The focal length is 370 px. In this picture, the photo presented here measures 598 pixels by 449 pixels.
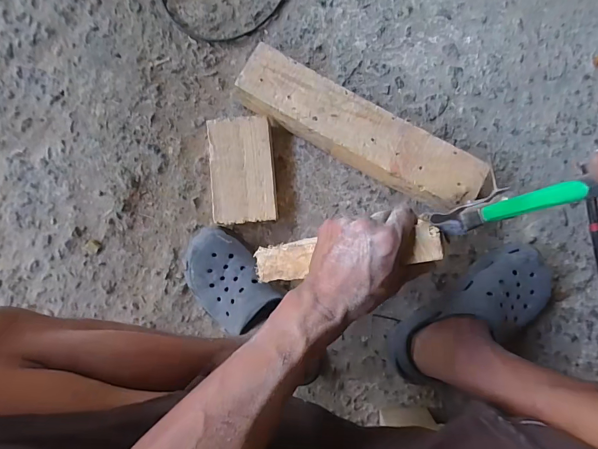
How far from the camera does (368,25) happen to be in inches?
25.13

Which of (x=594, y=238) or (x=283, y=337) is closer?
(x=283, y=337)

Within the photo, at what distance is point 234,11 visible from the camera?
0.640 m

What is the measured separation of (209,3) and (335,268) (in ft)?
1.834

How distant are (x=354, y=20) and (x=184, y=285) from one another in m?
0.545

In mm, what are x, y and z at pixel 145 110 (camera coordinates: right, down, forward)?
(-265, -195, 630)

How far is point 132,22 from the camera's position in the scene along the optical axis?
2.086ft

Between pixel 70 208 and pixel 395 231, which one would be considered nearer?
pixel 395 231

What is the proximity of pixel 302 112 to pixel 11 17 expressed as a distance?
21.70 inches

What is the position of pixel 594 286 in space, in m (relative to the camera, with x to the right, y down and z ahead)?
(0.497, 0.104, 0.614)

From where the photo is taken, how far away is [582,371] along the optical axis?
0.614m

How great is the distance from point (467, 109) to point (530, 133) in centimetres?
11.4

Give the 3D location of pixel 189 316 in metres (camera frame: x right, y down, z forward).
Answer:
(-0.187, 0.158, 0.624)

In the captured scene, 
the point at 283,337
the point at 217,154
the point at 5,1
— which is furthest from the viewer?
the point at 5,1

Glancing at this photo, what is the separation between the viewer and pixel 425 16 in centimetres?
63.9

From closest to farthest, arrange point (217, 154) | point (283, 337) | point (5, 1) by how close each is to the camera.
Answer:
point (283, 337) → point (217, 154) → point (5, 1)

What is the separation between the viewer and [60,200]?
0.628 meters

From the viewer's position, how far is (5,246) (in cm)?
62.8

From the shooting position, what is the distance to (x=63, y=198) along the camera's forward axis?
24.74 inches

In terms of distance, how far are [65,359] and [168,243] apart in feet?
1.121

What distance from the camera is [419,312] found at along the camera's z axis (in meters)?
0.614

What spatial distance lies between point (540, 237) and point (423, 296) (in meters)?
0.223
